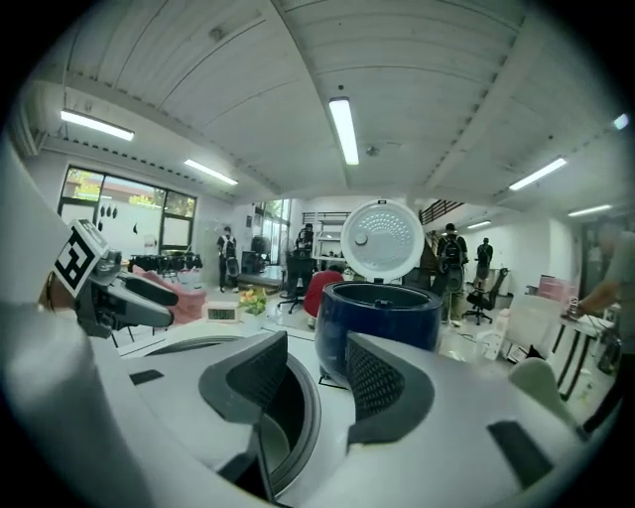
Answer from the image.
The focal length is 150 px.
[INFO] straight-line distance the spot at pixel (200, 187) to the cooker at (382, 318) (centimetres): 506.0
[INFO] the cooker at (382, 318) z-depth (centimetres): 22.2
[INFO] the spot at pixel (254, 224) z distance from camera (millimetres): 5253
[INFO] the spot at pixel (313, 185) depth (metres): 3.602
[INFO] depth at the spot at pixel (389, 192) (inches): 126.5
